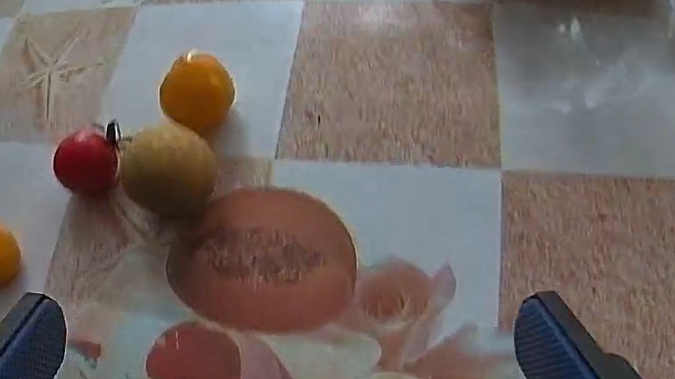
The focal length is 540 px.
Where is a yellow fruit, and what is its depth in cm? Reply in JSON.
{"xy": [197, 93], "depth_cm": 15.5}
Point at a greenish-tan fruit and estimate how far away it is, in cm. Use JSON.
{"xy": [168, 167], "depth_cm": 14.2}
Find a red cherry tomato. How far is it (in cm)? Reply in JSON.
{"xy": [85, 163], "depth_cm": 15.4}
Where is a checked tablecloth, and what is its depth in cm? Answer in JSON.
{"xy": [390, 91], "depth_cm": 16.4}
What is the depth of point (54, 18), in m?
0.212
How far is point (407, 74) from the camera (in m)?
0.165
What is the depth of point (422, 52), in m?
0.168
